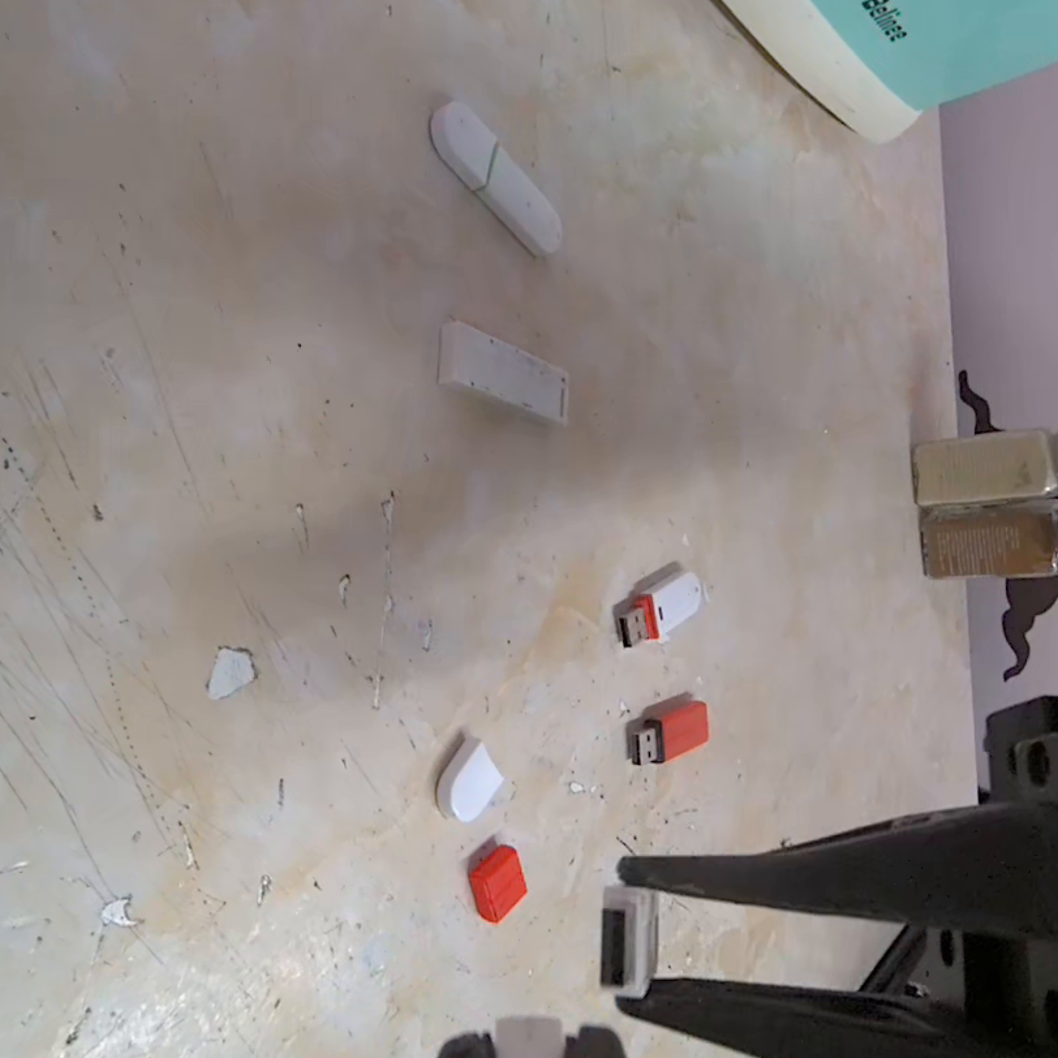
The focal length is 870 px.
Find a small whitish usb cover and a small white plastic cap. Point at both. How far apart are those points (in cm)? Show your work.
Small whitish usb cover: at (467, 146), depth ≈ 27.2 cm
Small white plastic cap: at (474, 781), depth ≈ 27.0 cm
Offset across the image ≈ 18.4 cm
Depth offset = 27.2 − 27.0 = 0.2 cm
Straight-line distance = √(offset across the image² + depth offset²) = √(18.4² + 0.2²) = 18.4 cm
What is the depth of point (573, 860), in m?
0.319
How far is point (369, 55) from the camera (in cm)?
25.0
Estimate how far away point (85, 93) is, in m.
0.190
